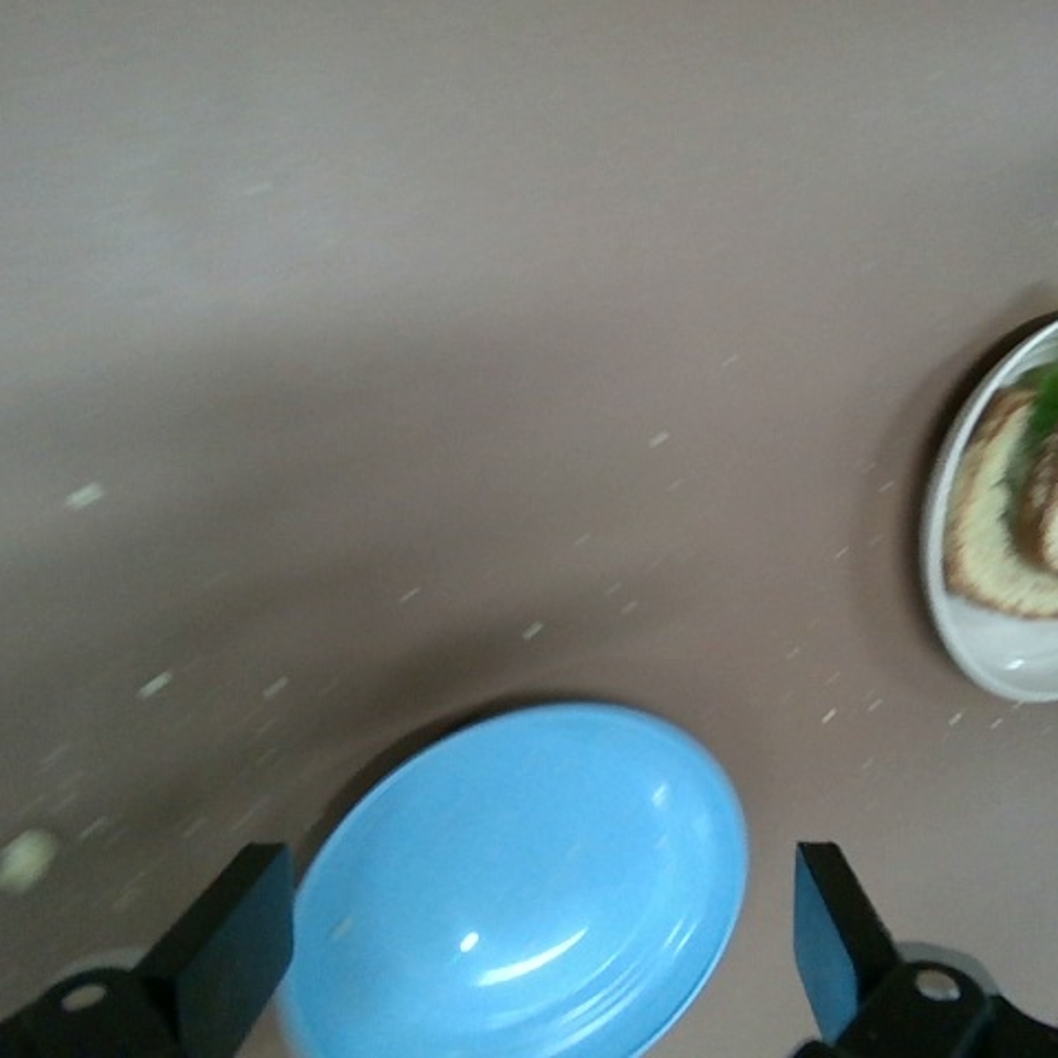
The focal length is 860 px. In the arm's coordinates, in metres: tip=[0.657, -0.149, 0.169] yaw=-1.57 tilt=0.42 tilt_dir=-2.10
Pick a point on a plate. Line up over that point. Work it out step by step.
Plate: pixel (527, 893)
Going straight down, the gripper lands at: (401, 575)
Error right in the picture ~ 0.040 m
Error up in the picture ~ -0.154 m
Picture right, in the arm's axes = (cos(yaw), sin(yaw)) = (cos(-1.57), sin(-1.57)) = (0.001, -1.000)
Picture up, in the arm's axes = (-sin(yaw), cos(yaw)) = (1.000, 0.001)
Move = error right * picture right + error up * picture up = 0.040 * (0.001, -1.000) + (-0.154) * (1.000, 0.001) = (-0.154, -0.040) m
Goal = tip + move = (0.657, -0.149) + (-0.154, -0.040) = (0.503, -0.189) m
Distance to move = sqrt((-0.154)**2 + (-0.040)**2) = 0.159 m
Lined up already (within 0.02 m)? 0.159 >= 0.02, so no
